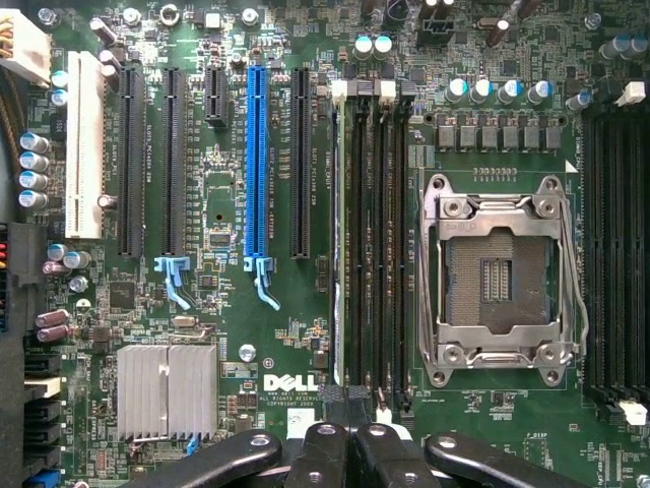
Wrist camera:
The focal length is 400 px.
The spot at pixel 402,206 lies at a distance from the ram near 338,245 of about 1.5 inches.
The Euclidean distance from the spot at pixel 564,82 to the spot at pixel 232,258 measures 7.4 inches.
The estimated depth of the ram near 338,245 from the camera is 7.5 inches.
The estimated depth of the spot at pixel 19,309 from the camera is 7.0 inches.
The straight-line distance between the spot at pixel 609,238 and the spot at pixel 19,309 is 11.1 inches.
Along the camera's viewing axis, the spot at pixel 402,206 is 7.7 inches out.
The spot at pixel 485,321 and the spot at pixel 151,202 sit about 6.9 inches from each other.
From the viewpoint of this photo, the spot at pixel 564,82 is 7.9 inches away.
